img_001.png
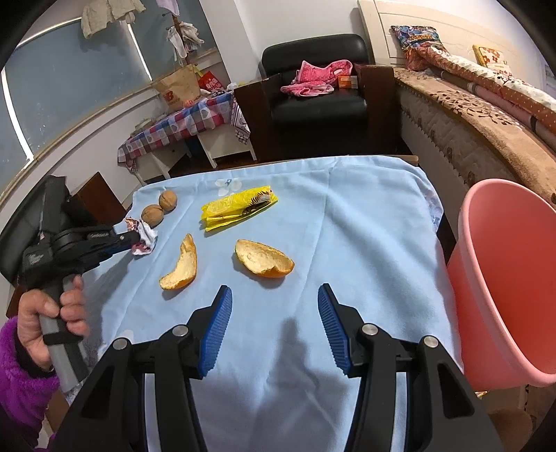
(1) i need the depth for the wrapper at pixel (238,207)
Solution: approx. 0.247 m
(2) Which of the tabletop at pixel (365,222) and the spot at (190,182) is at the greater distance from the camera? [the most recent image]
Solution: the spot at (190,182)
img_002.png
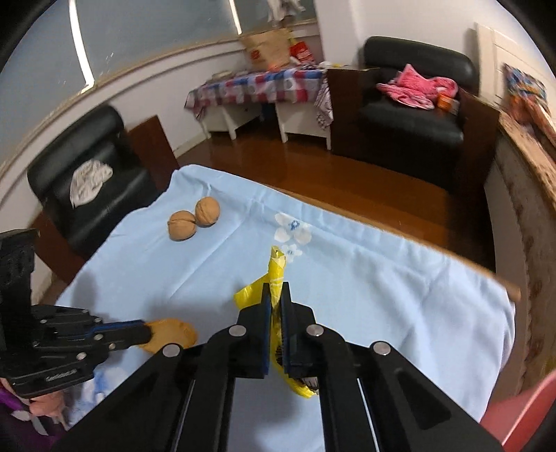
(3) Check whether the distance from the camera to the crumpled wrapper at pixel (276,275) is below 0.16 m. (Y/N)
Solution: Y
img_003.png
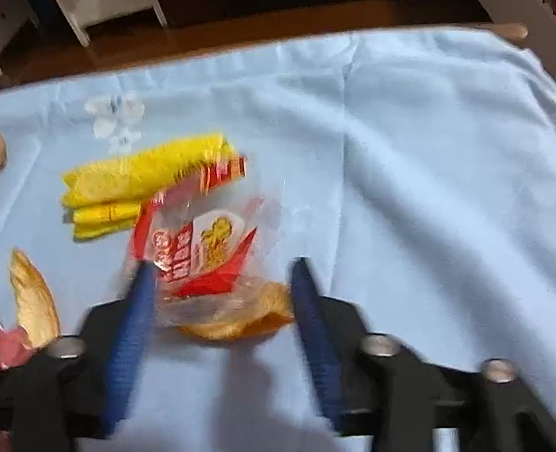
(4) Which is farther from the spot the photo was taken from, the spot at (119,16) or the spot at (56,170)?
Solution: the spot at (119,16)
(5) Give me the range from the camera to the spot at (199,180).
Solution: approx. 0.176 m
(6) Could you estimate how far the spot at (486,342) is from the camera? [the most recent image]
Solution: approx. 0.136 m
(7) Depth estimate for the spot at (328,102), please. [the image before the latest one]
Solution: approx. 0.961 m
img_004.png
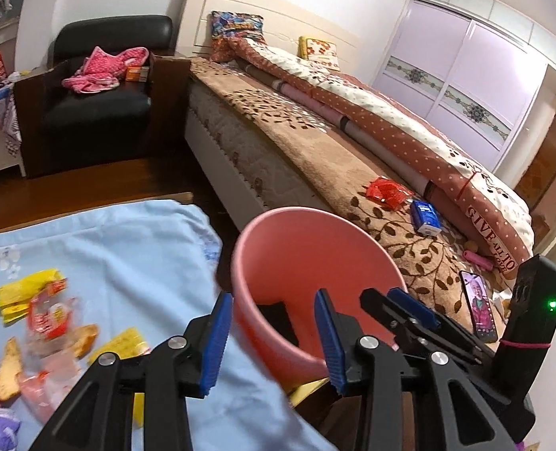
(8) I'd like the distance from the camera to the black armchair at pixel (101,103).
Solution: approx. 0.802 m
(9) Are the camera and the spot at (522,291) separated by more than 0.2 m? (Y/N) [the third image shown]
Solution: N
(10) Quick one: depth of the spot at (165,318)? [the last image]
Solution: approx. 0.201 m
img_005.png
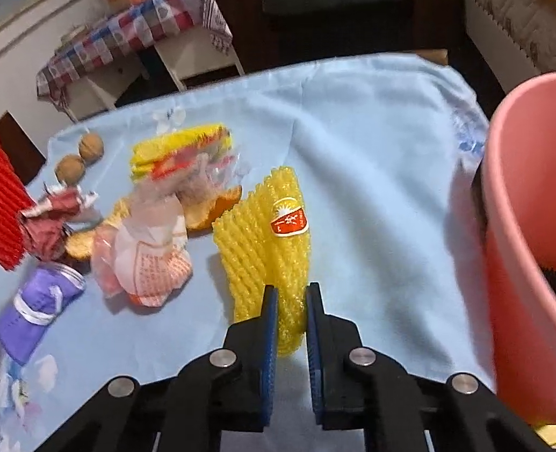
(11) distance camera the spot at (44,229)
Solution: approx. 0.188 m
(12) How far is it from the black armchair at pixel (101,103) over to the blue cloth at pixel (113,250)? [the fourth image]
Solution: approx. 1.034 m
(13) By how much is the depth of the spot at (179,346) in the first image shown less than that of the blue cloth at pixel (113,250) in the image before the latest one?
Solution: 0.161 m
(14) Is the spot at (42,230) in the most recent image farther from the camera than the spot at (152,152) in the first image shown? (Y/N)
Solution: N
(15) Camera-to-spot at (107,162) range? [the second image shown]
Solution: approx. 0.960 m
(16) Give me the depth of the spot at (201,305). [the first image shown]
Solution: approx. 0.188 m
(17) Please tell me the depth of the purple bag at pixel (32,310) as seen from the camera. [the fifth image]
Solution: approx. 0.192 m
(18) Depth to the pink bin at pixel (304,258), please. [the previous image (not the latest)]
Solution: approx. 0.378 m
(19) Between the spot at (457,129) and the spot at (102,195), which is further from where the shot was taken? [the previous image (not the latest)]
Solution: the spot at (457,129)
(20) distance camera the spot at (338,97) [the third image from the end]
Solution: approx. 0.208 m
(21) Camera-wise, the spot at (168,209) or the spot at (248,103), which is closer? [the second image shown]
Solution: the spot at (168,209)
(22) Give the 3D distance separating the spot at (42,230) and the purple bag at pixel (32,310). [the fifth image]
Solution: approx. 0.064 m
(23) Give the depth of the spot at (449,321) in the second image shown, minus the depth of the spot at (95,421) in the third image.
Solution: 0.060 m
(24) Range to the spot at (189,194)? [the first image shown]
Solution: approx. 0.329 m
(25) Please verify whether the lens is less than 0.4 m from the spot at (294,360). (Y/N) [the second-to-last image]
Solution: Y
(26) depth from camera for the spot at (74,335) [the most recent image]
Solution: approx. 0.199 m
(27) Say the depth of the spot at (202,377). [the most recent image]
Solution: approx. 0.072 m
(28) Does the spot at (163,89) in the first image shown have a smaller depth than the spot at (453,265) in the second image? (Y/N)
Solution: N
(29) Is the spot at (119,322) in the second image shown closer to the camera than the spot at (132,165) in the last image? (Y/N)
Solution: Y
